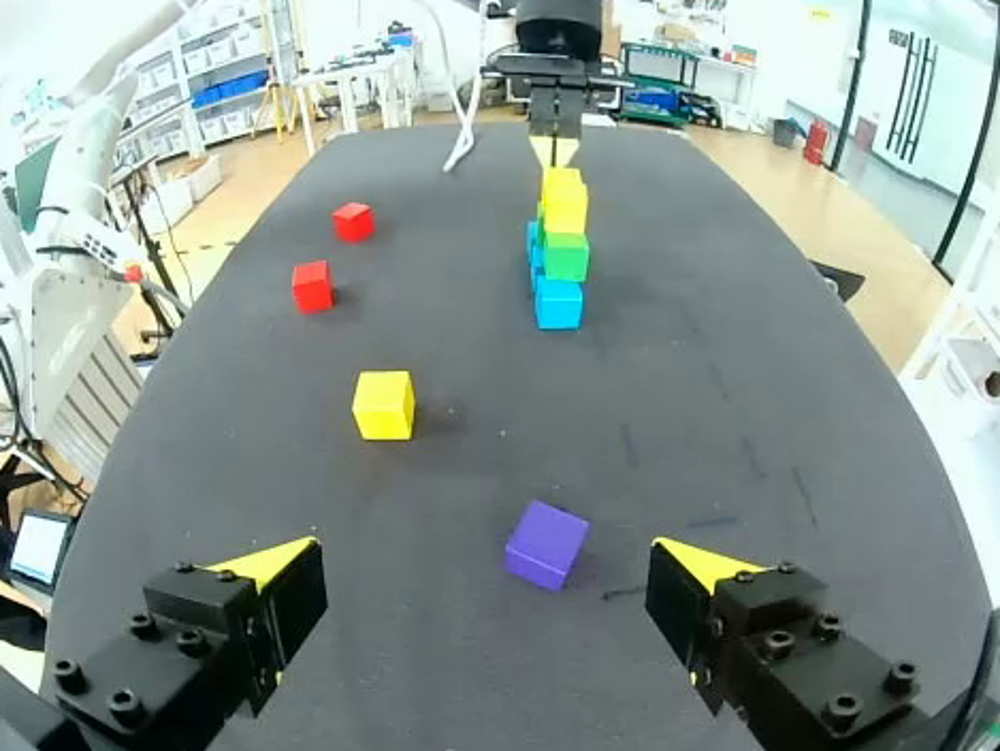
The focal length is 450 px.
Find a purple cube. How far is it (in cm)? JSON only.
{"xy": [546, 545], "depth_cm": 19.1}
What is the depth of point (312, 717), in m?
0.156
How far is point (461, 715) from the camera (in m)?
0.163
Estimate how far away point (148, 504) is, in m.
0.229
